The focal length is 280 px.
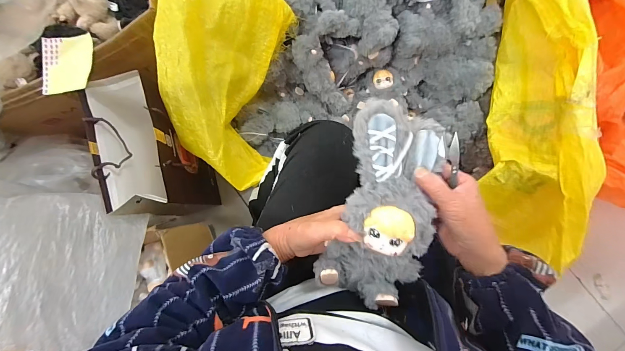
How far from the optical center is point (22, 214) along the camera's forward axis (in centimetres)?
38.7

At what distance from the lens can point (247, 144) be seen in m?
0.686

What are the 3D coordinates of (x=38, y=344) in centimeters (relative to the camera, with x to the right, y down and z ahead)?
(-28.5, 17.6, 29.4)

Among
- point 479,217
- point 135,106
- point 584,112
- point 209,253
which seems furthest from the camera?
point 135,106

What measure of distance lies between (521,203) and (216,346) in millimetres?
628

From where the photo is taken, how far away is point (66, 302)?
1.121 feet

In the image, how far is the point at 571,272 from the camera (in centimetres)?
76.7

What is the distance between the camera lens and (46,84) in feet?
1.838

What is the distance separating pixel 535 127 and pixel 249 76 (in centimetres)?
62.5

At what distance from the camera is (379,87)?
0.723 meters

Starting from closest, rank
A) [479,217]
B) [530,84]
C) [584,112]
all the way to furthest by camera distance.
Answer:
[479,217], [584,112], [530,84]

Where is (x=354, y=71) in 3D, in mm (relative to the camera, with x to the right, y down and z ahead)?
(108, -266, 724)

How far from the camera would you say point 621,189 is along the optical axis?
0.557m

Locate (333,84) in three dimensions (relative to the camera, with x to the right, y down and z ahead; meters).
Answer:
(0.052, -0.224, 0.698)

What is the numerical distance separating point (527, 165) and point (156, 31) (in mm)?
749

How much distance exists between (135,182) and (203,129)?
215mm

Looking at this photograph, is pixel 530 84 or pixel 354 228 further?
pixel 530 84

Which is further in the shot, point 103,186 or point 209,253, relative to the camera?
point 103,186

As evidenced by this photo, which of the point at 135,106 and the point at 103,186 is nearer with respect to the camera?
the point at 103,186

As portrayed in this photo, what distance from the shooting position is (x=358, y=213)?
0.302 m

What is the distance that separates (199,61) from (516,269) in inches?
23.86

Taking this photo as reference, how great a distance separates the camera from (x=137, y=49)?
606mm

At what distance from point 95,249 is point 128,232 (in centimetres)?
6.1
